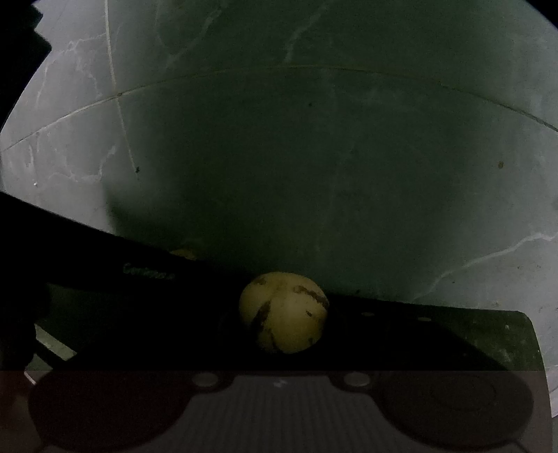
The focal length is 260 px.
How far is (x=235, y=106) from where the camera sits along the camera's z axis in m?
0.116

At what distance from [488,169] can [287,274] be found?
0.393ft

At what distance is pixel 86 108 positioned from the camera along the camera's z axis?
12.9 centimetres

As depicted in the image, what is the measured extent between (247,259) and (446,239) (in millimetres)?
133

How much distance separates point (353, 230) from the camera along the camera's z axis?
0.145m

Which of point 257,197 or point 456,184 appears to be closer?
point 456,184

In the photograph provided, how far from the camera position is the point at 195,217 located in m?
0.170

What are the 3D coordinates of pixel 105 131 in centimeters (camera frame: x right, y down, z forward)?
(-12.7, -8.1, 13.9)

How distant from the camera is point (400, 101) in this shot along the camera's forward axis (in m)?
0.095

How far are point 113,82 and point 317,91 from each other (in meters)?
0.128

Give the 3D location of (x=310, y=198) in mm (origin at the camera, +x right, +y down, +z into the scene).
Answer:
(15, -25, 140)

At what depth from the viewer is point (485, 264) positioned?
0.433 ft

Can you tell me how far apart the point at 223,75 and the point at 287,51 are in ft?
0.112

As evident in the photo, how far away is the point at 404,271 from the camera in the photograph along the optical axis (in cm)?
15.4

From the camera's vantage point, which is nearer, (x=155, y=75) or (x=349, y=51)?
(x=349, y=51)

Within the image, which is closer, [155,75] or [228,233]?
[155,75]

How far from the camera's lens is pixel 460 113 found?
88 millimetres

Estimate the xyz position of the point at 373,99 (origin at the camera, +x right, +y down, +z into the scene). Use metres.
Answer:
(0.041, -0.066, 0.098)

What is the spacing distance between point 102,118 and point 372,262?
0.689ft

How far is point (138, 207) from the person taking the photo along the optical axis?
17.9 cm

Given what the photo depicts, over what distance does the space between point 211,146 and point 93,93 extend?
0.106 metres
